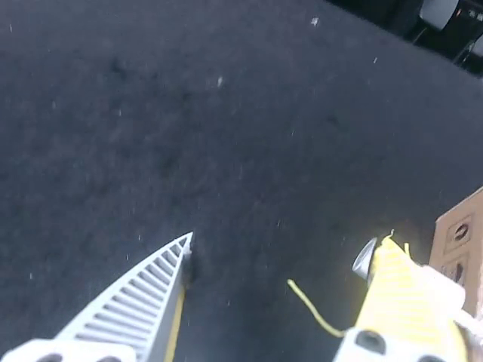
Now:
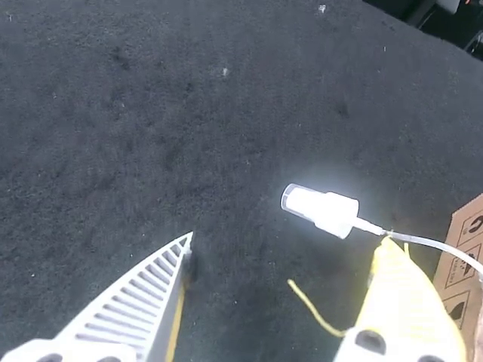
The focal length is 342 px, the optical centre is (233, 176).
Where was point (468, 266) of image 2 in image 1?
moved
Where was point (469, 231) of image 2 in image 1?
[454, 238]
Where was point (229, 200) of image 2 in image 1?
[223, 206]
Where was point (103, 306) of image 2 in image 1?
on the gripper
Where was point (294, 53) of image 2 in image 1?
[287, 65]
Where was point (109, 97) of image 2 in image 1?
[107, 107]
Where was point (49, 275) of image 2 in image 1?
[46, 278]
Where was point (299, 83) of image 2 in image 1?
[291, 94]
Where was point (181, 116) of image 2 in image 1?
[177, 125]
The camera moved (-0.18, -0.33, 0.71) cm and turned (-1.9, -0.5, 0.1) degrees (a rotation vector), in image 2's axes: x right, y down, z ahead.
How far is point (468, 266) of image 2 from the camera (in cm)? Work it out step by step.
Same point in image 1: it moved, so can't triangulate
Depth by eye ≈ 18.7 cm
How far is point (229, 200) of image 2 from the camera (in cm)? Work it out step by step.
Same point in image 1: (223, 206)
Lens distortion: small
With the camera's turn undone = (223, 206) rotated by (1.9, 0.5, -0.1) degrees = (226, 195)
Parallax in y = 195 - 200 = -5 px, too small to triangulate
Depth by eye ≈ 22.2 cm
